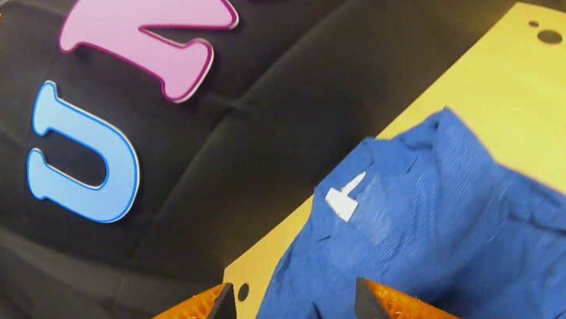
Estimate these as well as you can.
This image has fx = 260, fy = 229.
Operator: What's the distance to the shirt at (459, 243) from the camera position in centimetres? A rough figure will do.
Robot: Roughly 19 cm.
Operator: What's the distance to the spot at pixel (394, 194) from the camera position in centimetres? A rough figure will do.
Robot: Roughly 33 cm.
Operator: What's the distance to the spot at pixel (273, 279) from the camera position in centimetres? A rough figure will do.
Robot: Roughly 40 cm.
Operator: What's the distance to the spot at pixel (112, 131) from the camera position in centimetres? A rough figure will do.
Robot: Roughly 36 cm.
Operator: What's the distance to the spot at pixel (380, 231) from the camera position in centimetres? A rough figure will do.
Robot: Roughly 31 cm.
